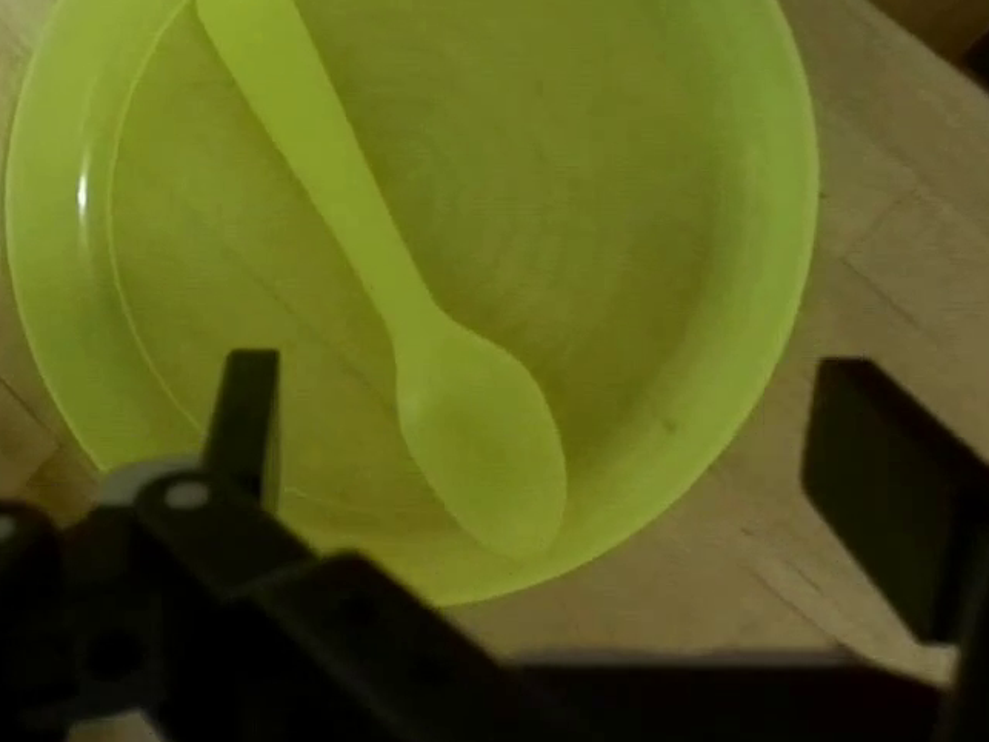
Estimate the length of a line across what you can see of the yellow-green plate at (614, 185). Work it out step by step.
Real size ≈ 18.2 cm
Edge pixels: (46, 23), (794, 321)
Size in the image = √((794 - 46)² + (321 - 23)²) = 805 px
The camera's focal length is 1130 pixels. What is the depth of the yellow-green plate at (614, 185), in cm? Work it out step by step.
Distance = focal length · real size / size in the image = 1130 · 18.2 / 805 = 25.5 cm
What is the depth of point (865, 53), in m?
0.24
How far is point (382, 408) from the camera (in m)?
0.27
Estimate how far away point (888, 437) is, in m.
0.14
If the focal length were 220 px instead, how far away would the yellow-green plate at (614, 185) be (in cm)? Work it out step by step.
Distance = focal length · real size / size in the image = 220 · 18.2 / 805 = 5.0 cm
